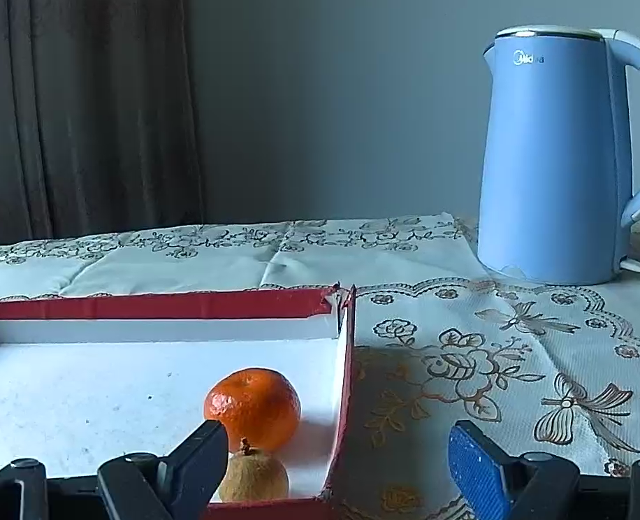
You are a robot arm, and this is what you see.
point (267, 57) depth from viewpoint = 121.7 centimetres
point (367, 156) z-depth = 118.6 centimetres
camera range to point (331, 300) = 33.4 centimetres
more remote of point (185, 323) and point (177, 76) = point (177, 76)
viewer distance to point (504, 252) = 45.5 centimetres
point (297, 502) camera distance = 15.9 centimetres
